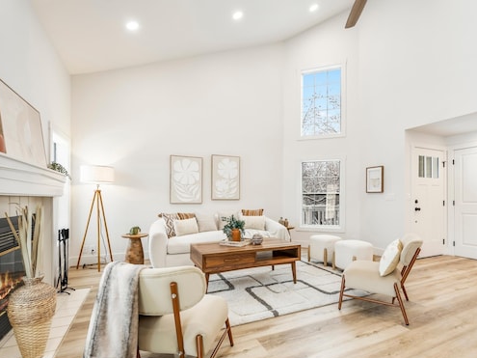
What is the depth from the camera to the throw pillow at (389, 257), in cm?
232.6
